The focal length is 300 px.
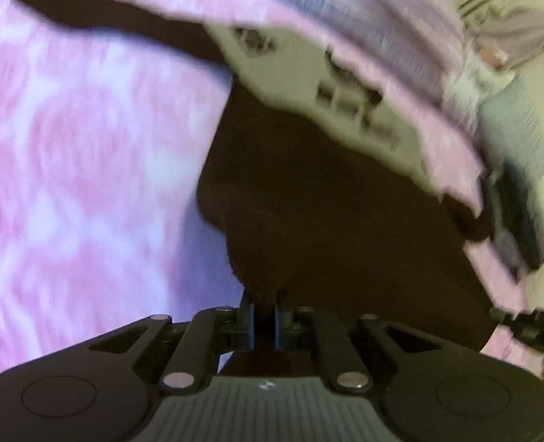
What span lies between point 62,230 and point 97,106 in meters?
0.125

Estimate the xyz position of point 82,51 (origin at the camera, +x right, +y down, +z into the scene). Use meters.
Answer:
(-0.208, -0.188, 0.231)

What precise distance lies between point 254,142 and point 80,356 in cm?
25.3

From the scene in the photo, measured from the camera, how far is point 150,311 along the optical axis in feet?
0.670

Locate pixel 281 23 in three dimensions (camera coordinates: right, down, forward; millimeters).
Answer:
(18, -352, 436)

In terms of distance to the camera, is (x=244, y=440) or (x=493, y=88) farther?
(x=493, y=88)

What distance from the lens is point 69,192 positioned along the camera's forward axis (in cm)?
19.6

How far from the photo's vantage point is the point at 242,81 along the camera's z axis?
1.062ft

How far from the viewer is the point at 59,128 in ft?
0.664

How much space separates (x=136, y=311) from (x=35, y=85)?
9.54 inches

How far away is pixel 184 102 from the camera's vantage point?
0.283 m

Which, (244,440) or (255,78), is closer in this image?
(244,440)

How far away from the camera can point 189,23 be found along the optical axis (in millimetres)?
320

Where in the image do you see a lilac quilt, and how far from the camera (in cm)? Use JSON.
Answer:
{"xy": [354, 14], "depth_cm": 51.5}

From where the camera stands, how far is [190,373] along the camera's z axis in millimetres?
62

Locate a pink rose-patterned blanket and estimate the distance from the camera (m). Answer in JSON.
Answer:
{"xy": [56, 150], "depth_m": 0.197}

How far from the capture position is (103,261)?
0.647ft

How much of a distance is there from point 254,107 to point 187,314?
22.2 centimetres
